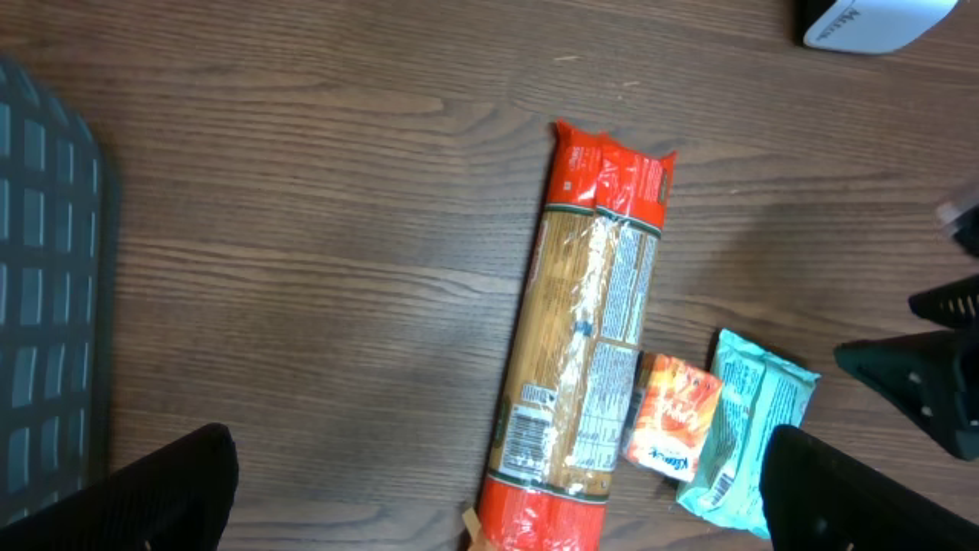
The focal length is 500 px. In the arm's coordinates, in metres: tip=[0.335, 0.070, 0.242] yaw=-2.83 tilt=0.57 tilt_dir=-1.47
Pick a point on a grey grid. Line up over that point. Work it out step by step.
Grey grid: pixel (49, 152)
Spot straight below the gripper: (440, 362)
Gap right in the picture ~ -0.205 m
Gap up in the picture ~ 0.111 m
Picture right, in the arm's axes = (cos(yaw), sin(yaw)) = (cos(-2.83), sin(-2.83)) = (-0.952, -0.307)
Picture up, in the arm's axes = (-sin(yaw), cos(yaw)) = (0.307, -0.952)
Move = gap right * picture right + gap up * picture up = -0.205 * (-0.952, -0.307) + 0.111 * (0.307, -0.952) = (0.229, -0.043) m
New position = tip + move = (0.335, 0.070) + (0.229, -0.043) = (0.564, 0.027) m
Length of the move = sqrt(0.229**2 + (-0.043)**2) = 0.233 m
Already lined up (within 0.02 m)? 0.233 >= 0.02, so no
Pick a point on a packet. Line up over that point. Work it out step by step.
Packet: pixel (678, 391)
Spot straight below the gripper: (440, 362)
Gap right in the picture ~ 0.158 m
Gap up in the picture ~ -0.017 m
Picture right, in the arm's axes = (cos(yaw), sin(yaw)) = (cos(-2.83), sin(-2.83)) = (-0.952, -0.307)
Picture up, in the arm's axes = (-sin(yaw), cos(yaw)) = (0.307, -0.952)
Move = gap right * picture right + gap up * picture up = 0.158 * (-0.952, -0.307) + (-0.017) * (0.307, -0.952) = (-0.156, -0.032) m
New position = tip + move = (0.335, 0.070) + (-0.156, -0.032) = (0.179, 0.038) m
Length of the move = sqrt((-0.156)**2 + (-0.032)**2) = 0.159 m
Already lined up (within 0.02 m)? 0.159 >= 0.02, so no
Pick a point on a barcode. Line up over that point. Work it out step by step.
Barcode: pixel (528, 429)
Spot straight below the gripper: (440, 362)
Gap right in the picture ~ 0.054 m
Gap up in the picture ~ -0.040 m
Picture right, in the arm's axes = (cos(yaw), sin(yaw)) = (cos(-2.83), sin(-2.83)) = (-0.952, -0.307)
Picture up, in the arm's axes = (-sin(yaw), cos(yaw)) = (0.307, -0.952)
Move = gap right * picture right + gap up * picture up = 0.054 * (-0.952, -0.307) + (-0.040) * (0.307, -0.952) = (-0.064, 0.022) m
New position = tip + move = (0.335, 0.070) + (-0.064, 0.022) = (0.271, 0.092) m
Length of the move = sqrt((-0.064)**2 + 0.022**2) = 0.068 m
Already lined up (within 0.02 m)? 0.068 >= 0.02, so no
